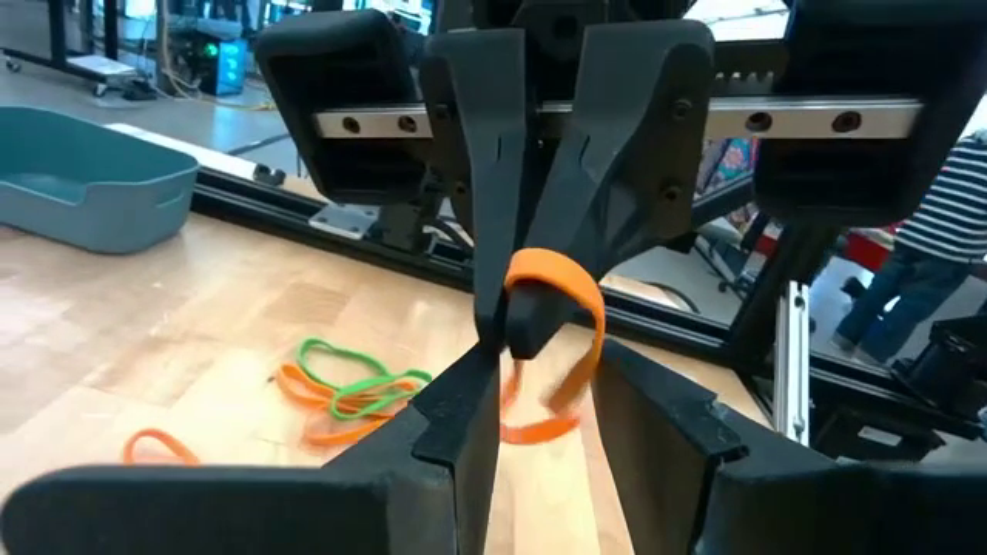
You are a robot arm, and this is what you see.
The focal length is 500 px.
The teal basket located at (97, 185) is positioned to the gripper's left.
The along-axis distance from the fingertips to the teal basket works out to 22.8 cm.
In the gripper frame, the vertical correction needed to align with the teal basket is 0.4 cm up.
